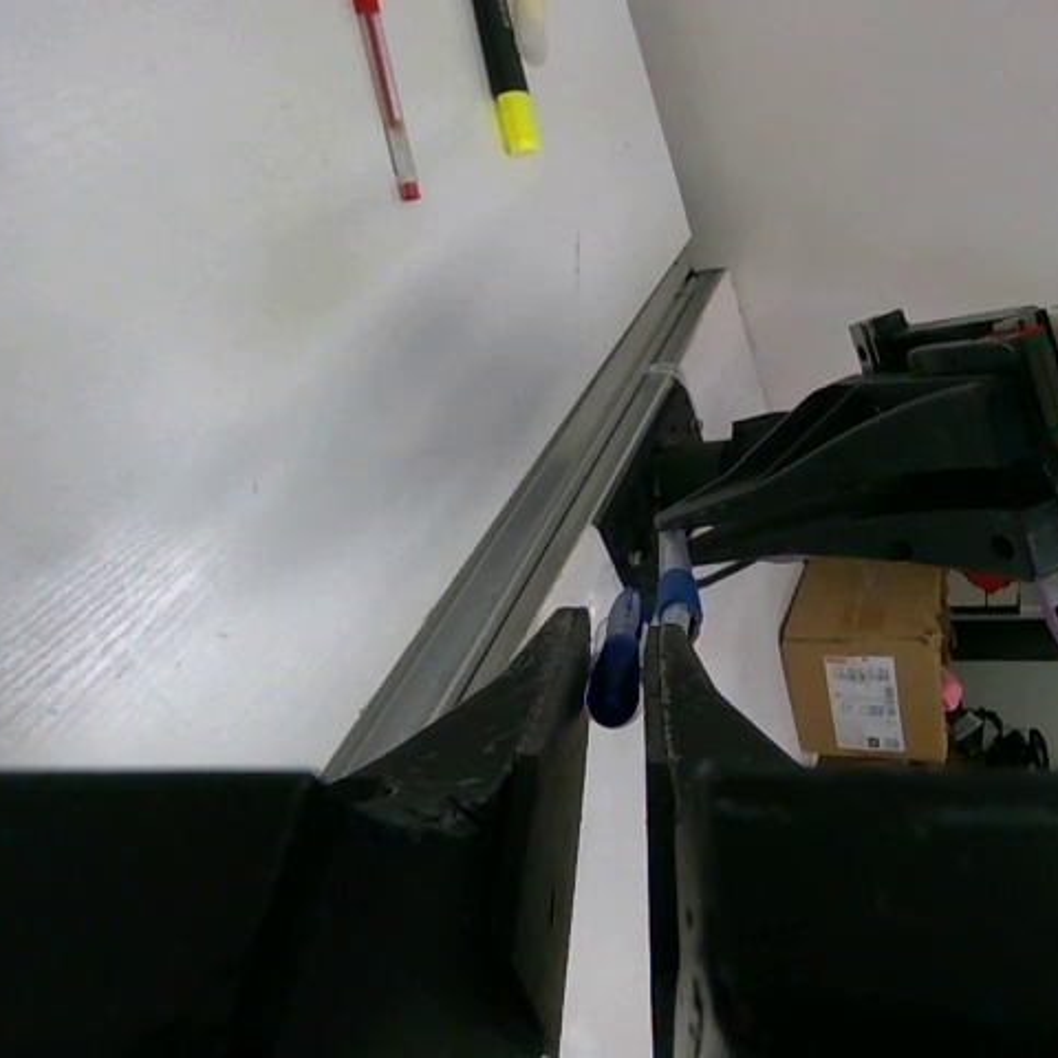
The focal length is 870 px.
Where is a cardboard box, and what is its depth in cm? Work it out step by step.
Location: (867, 622)
Opposite edges: (783, 660), (944, 660)
Size in the image = 944 - 783 = 161 px
Real size ≈ 17.3 cm
Distance from the camera = focal length × real size / size in the image = 870 × 17.3 / 161 = 93.5 cm
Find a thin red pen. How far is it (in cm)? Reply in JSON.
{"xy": [393, 126], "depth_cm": 41.5}
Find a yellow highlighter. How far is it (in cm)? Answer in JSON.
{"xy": [510, 71], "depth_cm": 49.4}
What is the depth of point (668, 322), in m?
0.757
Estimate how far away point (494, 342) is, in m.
0.491
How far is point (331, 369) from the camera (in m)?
0.376
